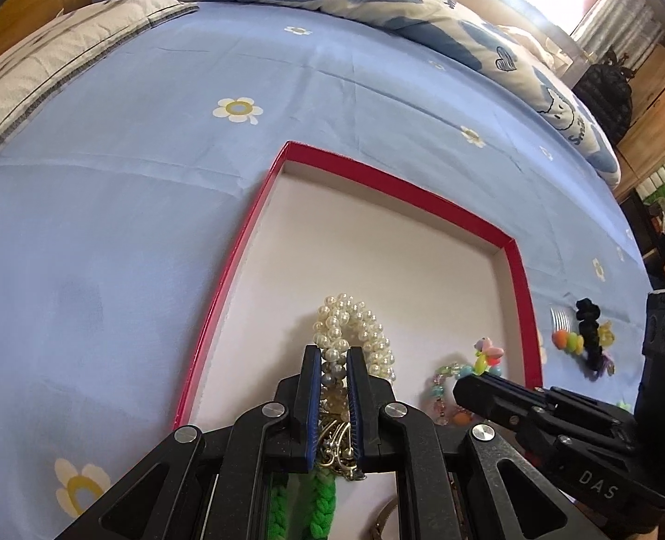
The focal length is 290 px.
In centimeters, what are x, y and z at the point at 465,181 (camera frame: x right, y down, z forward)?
(14.5, -9.8, 28.1)

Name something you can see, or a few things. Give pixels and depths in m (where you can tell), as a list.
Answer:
- red-rimmed box (522, 282): 0.199 m
- clear hair comb (561, 320)
- folded quilt (438, 18)
- black scrunchie (589, 311)
- pearl bracelet (350, 320)
- green braided band (317, 510)

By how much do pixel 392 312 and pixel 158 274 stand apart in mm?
139

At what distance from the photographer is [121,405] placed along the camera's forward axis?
0.321 feet

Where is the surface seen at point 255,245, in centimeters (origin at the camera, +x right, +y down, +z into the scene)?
(-4.6, -1.5, 16.6)

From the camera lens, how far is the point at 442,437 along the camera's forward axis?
66 mm

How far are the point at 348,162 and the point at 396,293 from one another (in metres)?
0.098

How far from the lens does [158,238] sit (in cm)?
14.7

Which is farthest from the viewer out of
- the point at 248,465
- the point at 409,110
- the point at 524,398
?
the point at 409,110

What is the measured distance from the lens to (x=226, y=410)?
0.382 ft

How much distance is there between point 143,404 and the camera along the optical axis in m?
0.103

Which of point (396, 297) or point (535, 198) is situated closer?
point (396, 297)

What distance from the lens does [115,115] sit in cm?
18.1

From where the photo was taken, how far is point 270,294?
0.506 feet

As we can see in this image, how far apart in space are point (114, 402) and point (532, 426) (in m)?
0.198

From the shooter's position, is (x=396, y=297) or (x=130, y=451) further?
(x=396, y=297)

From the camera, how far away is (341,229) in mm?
192

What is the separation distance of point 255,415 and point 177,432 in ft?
0.079
